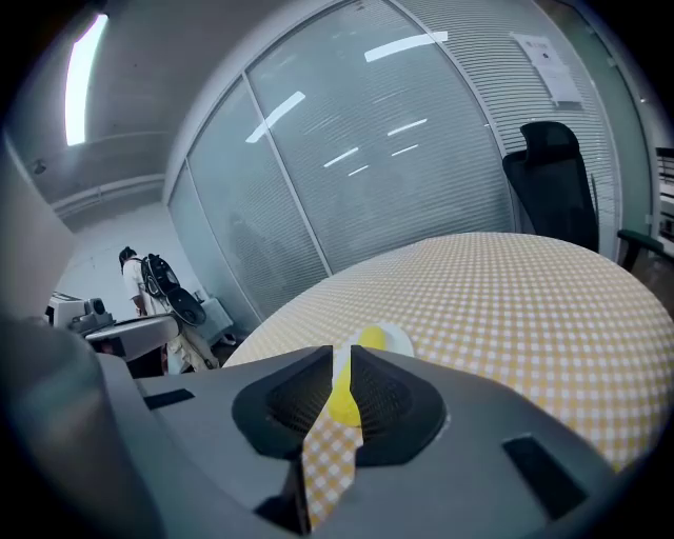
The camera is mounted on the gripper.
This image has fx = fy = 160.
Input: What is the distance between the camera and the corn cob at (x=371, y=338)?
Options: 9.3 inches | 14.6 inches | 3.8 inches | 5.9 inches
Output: 9.3 inches
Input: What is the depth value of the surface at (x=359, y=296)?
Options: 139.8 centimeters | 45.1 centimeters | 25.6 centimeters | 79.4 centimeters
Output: 45.1 centimeters
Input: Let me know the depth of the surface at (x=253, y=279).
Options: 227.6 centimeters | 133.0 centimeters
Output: 133.0 centimeters
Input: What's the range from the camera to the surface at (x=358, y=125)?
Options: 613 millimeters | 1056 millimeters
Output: 613 millimeters
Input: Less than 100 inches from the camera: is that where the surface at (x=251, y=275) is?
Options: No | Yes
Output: Yes
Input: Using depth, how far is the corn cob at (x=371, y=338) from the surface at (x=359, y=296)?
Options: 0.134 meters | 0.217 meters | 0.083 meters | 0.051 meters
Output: 0.217 meters
